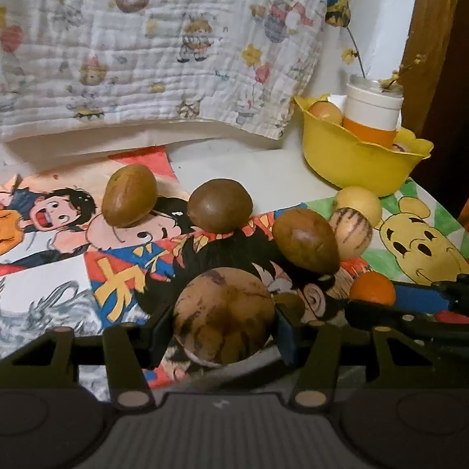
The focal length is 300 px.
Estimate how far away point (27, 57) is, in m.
0.198
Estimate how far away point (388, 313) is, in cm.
15.1
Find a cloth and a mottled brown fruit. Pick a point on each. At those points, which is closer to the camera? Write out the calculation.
Cloth: at (34, 44), depth ≈ 19.6 cm
Mottled brown fruit: at (224, 309), depth ≈ 12.9 cm
Depths: 12.9 < 19.6
Closer to the camera: mottled brown fruit
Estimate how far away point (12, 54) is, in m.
0.183
